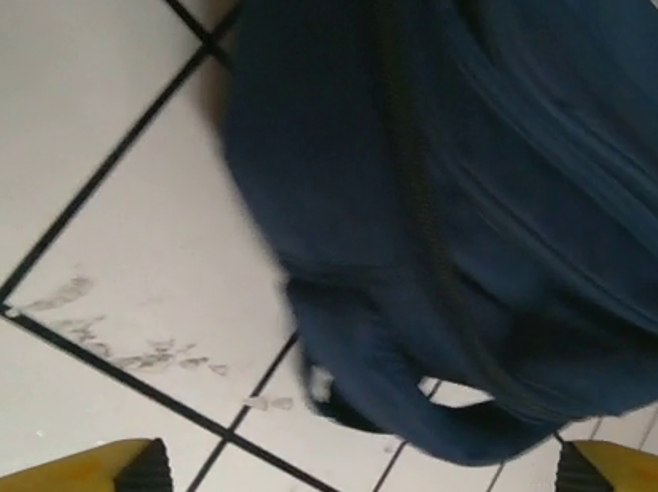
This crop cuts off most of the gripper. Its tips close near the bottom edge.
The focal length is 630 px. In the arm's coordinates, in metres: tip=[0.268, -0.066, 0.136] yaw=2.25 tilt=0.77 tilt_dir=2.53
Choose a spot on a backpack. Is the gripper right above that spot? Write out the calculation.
Backpack: pixel (534, 78)
Going straight down, the gripper lands at: (63, 274)
Error right in the picture ≈ 0.091 m
Error up in the picture ≈ 0.055 m
Picture right, in the arm's axes = (cos(yaw), sin(yaw)) = (cos(2.25), sin(2.25)) = (-0.628, 0.778)
Picture up, in the arm's axes = (-sin(yaw), cos(yaw)) = (-0.778, -0.628)
Move = error right · picture right + error up · picture up = 0.091 · (-0.628, 0.778) + 0.055 · (-0.778, -0.628) = (-0.100, 0.036) m
Goal = tip + move = (0.268, -0.066) + (-0.100, 0.036) = (0.168, -0.030) m
Distance to move = √((-0.100)² + 0.036²) = 0.106 m
Lined up (within 0.02 m)? 0.106 ≥ 0.02, so no
